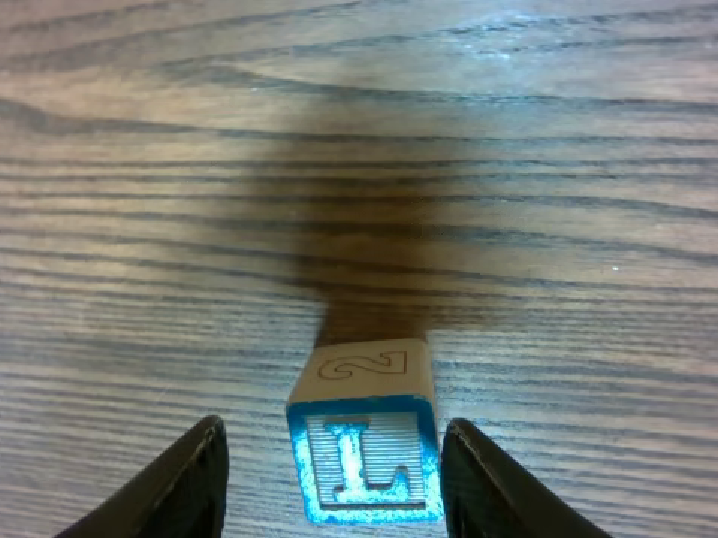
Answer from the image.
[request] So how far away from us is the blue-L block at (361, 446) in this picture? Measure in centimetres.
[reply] Looks like 9.6 centimetres.
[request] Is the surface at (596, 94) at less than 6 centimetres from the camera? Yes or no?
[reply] no
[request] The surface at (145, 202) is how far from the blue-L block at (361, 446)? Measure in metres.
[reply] 0.081 metres or so.
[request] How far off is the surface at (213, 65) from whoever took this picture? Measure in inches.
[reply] The camera is 4.5 inches from the surface at (213, 65).
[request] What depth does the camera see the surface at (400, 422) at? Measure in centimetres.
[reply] Roughly 9.5 centimetres.
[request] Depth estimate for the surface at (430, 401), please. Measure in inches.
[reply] Roughly 3.7 inches from the viewpoint.
